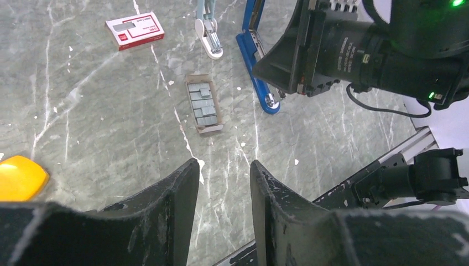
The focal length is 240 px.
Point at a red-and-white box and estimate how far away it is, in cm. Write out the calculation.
Pixel: (135, 30)
Opposite edges: (113, 35), (159, 22)
Apparent size = sqrt((159 - 113)^2 + (35 - 22)^2) = 48 px
Physical size: about 6.7 cm
Depth = focal length * physical size / apparent size = 240 * 6.7 / 48 = 33.5 cm
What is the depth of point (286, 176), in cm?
39.8
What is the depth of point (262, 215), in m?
0.09
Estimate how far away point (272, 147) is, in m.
0.40
